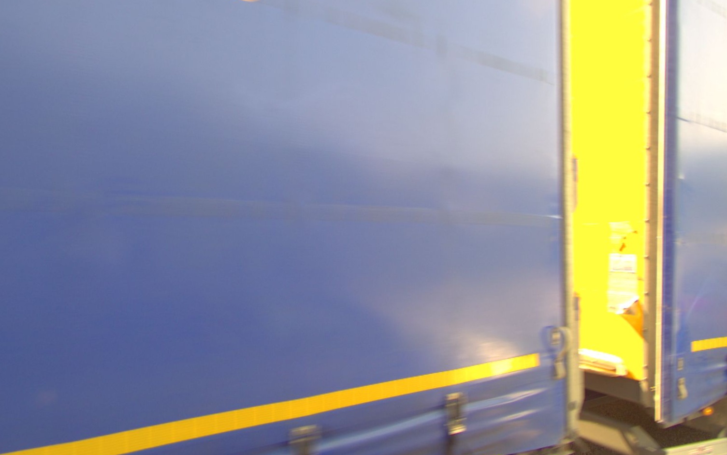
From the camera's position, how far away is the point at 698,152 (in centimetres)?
266

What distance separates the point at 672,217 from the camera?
2.86 metres

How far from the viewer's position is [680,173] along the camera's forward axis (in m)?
2.79

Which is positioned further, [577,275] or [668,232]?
[668,232]

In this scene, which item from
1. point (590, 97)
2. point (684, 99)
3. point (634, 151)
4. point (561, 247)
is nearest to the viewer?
point (561, 247)

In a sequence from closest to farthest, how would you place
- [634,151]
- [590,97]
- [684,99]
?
1. [590,97]
2. [684,99]
3. [634,151]

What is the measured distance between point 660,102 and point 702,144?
40 centimetres

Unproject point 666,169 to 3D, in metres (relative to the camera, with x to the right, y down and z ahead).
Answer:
(1.90, -0.33, 2.86)

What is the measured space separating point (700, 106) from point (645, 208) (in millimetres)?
618

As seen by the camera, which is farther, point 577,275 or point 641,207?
point 641,207

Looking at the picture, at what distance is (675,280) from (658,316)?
0.23 metres

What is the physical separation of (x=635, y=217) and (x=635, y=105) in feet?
2.26

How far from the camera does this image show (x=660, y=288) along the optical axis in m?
2.97

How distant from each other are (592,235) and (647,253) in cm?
104

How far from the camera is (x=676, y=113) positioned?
2.84 m

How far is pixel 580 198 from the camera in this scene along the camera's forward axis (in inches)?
85.3

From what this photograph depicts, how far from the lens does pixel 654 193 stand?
2913mm

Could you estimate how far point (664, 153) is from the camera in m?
2.85

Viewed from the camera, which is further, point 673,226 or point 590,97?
point 673,226

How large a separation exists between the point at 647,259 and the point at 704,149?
0.68m

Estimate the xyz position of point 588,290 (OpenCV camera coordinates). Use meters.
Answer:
(1.09, 0.28, 2.15)

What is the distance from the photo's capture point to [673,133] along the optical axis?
9.32 feet

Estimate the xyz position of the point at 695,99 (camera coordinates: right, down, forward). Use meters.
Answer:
(1.95, -0.69, 2.70)
